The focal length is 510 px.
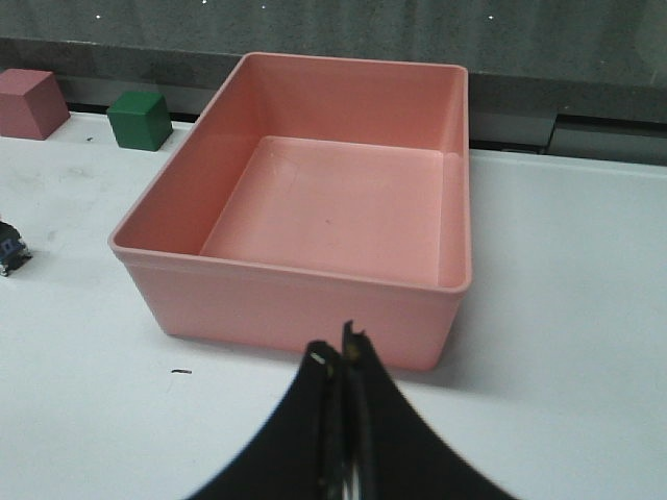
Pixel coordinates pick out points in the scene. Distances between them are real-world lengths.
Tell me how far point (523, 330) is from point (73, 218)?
43.9cm

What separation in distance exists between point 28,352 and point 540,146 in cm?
55.1

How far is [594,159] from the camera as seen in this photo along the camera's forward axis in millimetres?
590

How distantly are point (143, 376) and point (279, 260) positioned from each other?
150mm

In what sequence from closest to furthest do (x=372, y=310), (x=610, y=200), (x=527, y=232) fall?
(x=372, y=310) → (x=527, y=232) → (x=610, y=200)

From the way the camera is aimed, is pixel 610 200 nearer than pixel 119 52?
Yes

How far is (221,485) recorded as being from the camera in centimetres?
6.5

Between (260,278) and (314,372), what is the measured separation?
0.800ft

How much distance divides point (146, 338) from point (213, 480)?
376 mm

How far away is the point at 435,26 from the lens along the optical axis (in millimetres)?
628

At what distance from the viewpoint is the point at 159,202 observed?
0.40m

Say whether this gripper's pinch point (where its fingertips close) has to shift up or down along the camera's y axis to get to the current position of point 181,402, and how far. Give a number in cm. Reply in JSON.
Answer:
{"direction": "down", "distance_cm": 8.7}

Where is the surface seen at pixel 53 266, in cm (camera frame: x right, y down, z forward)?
(-25.3, 2.6, 47.5)

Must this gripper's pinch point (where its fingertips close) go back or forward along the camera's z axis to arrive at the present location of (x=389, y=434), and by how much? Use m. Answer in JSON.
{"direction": "back", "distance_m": 0.041}

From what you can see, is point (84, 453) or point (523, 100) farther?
point (523, 100)

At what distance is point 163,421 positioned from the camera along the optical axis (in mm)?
364

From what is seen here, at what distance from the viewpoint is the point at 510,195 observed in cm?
53.9

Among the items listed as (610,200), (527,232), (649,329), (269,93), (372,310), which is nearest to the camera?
(372,310)

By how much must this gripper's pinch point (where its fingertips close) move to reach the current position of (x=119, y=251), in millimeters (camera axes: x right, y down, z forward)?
(-143, -23, 225)

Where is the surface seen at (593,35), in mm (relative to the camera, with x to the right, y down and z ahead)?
(305, -234, 600)

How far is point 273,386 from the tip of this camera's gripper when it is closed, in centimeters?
28.0

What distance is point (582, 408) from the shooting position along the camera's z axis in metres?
0.37

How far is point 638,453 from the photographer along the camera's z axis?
342 mm

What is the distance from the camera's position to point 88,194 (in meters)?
0.55

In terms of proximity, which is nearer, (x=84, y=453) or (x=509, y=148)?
(x=84, y=453)

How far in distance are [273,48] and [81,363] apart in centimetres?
38.9

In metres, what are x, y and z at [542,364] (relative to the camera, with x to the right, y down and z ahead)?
(0.161, 0.096, 0.392)
